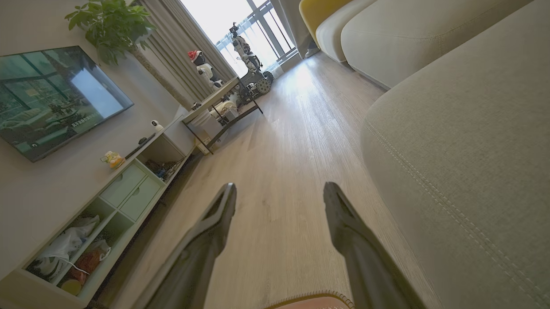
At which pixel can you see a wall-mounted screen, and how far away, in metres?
(52, 96), 1.696 metres

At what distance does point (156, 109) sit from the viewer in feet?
8.598

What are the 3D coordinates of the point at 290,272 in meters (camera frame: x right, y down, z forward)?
(0.049, 0.369, 0.686)

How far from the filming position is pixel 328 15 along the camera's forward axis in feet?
7.492

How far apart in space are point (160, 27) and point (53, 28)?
4.341ft

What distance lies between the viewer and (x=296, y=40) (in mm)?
2908

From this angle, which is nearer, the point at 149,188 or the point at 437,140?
the point at 437,140

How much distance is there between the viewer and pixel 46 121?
1.579 meters

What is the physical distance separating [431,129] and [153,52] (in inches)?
146.54

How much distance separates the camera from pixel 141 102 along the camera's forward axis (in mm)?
2493

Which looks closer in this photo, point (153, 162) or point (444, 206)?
point (444, 206)

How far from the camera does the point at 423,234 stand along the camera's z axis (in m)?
0.253

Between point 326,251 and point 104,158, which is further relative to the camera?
point 104,158

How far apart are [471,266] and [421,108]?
0.768 ft

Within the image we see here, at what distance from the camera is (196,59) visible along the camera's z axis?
3070 mm

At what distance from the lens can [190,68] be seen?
3.300m

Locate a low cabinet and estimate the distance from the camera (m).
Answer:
(127, 189), 1.563 m

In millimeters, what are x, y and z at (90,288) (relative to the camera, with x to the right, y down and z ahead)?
(-1004, 731, 1173)

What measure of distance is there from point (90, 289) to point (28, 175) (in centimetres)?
88.2
